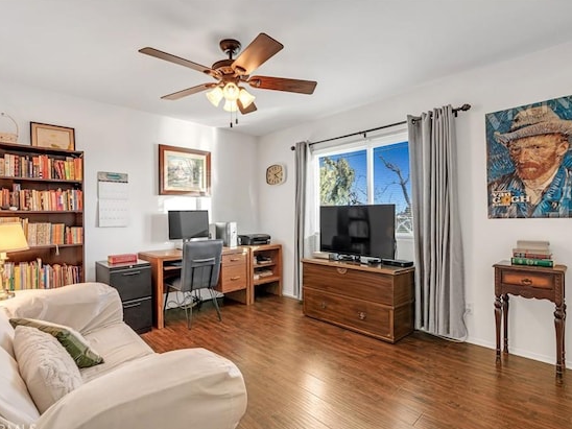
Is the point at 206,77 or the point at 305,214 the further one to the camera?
the point at 305,214

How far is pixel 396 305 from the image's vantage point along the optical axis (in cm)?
297

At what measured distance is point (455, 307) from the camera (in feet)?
9.65

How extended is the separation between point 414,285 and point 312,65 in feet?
7.56

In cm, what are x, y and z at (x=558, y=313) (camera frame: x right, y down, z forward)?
(192, 70, 231)

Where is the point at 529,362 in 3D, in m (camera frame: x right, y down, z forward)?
(1.93, 1.18, 2.59)

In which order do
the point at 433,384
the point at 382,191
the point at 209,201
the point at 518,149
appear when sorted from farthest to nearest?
the point at 209,201
the point at 382,191
the point at 518,149
the point at 433,384

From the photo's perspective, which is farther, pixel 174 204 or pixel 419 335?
pixel 174 204

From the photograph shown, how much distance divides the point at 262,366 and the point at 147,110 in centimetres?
312

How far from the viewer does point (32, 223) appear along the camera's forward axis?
9.32ft

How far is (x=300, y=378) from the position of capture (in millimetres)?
2314

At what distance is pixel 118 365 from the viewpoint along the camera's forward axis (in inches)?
63.0

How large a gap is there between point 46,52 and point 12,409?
8.52 ft

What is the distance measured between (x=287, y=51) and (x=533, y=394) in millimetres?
2940

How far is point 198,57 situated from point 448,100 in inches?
91.3

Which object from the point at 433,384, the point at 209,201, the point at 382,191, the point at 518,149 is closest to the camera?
the point at 433,384

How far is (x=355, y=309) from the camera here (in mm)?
3217

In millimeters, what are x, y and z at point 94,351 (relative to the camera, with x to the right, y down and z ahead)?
(-1050, 749, 1695)

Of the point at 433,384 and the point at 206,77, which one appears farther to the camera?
the point at 206,77

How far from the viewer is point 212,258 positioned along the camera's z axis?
3416 millimetres

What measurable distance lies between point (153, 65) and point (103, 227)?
1.87 metres

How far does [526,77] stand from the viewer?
2687 millimetres

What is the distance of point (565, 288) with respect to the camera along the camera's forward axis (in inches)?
98.8
